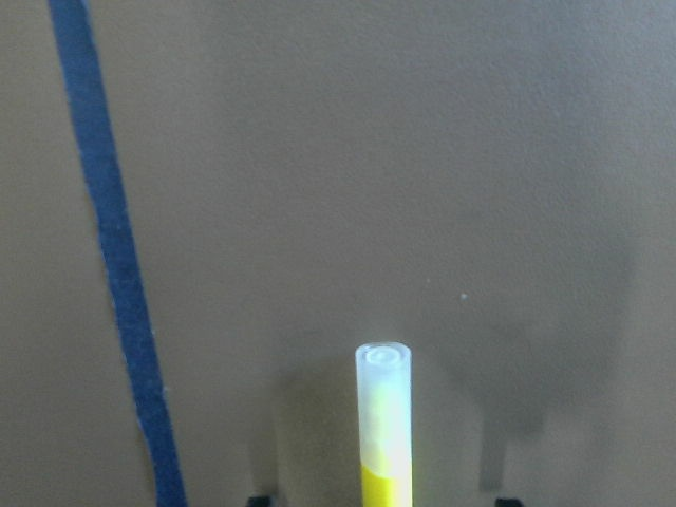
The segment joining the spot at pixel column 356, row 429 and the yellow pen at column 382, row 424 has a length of 1.2 centimeters.
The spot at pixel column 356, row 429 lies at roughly 15.3 centimeters from the camera.
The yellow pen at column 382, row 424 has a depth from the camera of 14.5 centimeters.
